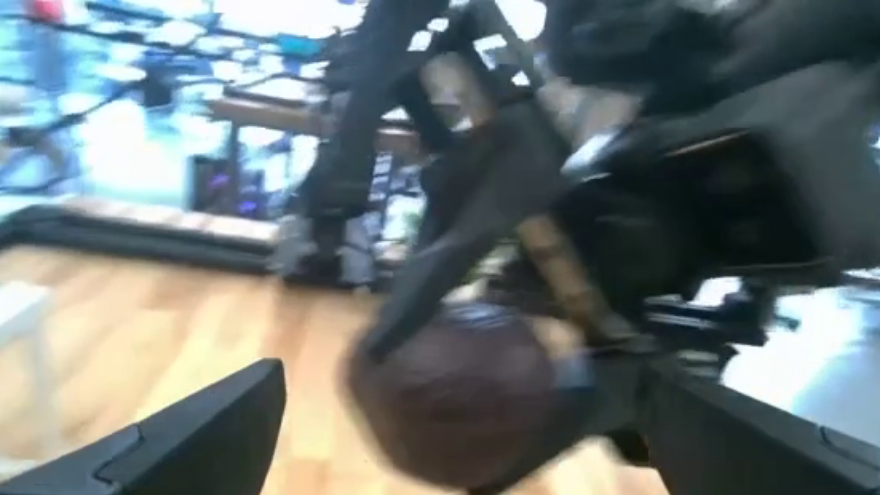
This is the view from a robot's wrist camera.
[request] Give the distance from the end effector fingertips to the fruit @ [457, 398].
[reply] 2.7cm
